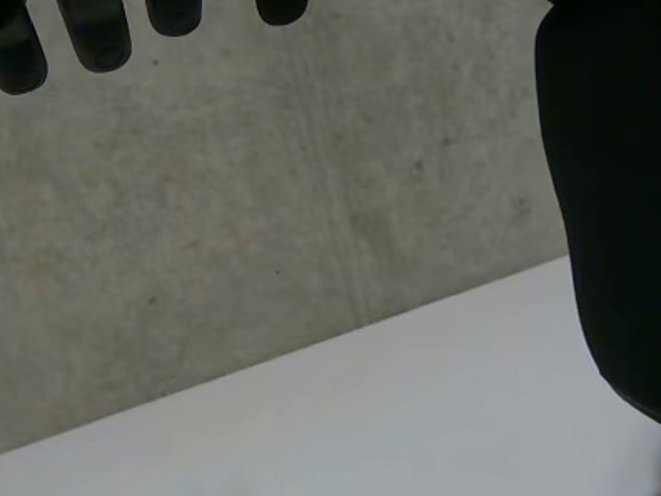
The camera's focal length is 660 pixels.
The extra depth of the spot at pixel (x=453, y=374) over the spot at pixel (x=221, y=481) is 3.0 inches.
The distance from the camera to the spot at pixel (x=161, y=271) exceeds that to the spot at pixel (x=399, y=448) by 7.2 inches.
The z-distance from the camera to the spot at pixel (x=312, y=309) is 27.6 inches.
The spot at pixel (x=451, y=186) is at a depth of 28.5 inches.
